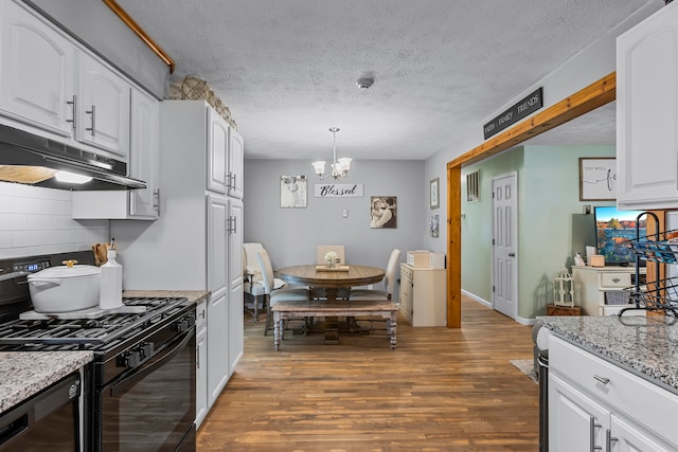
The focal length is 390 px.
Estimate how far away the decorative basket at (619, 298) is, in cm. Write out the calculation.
Opposite edges: (604, 299), (631, 299)
True size: about 31.0 cm
Apparent size = 631 - 604 = 27 px
Depth = focal length * true size / apparent size = 390 * 31.0 / 27 = 447.8 cm
